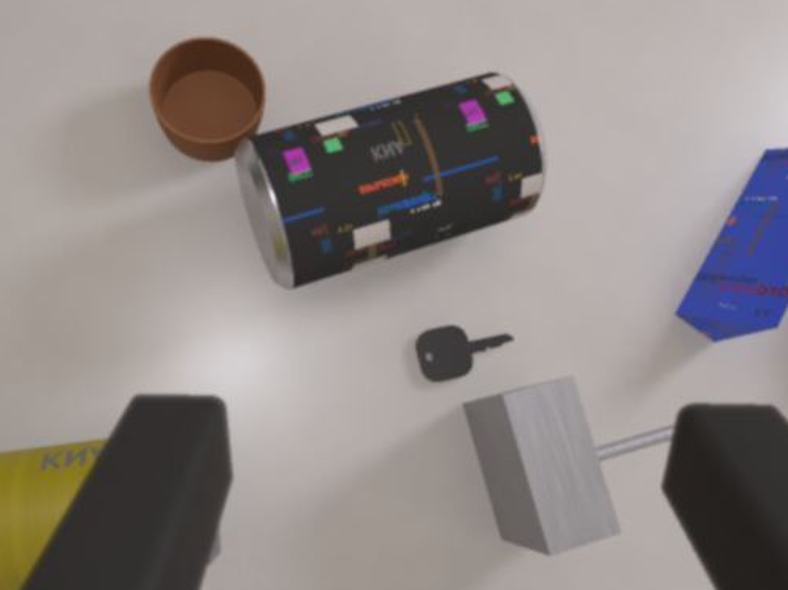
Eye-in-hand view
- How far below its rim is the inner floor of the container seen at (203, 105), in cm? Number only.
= 2.4
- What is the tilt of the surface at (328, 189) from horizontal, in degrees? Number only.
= 12
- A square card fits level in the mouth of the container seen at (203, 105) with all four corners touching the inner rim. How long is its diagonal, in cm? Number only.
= 4.8
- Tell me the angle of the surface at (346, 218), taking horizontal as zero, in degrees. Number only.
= 34
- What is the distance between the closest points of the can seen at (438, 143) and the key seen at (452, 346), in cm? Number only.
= 3.9
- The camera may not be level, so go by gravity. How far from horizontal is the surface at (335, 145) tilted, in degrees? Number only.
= 18
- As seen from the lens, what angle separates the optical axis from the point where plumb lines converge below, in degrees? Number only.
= 17
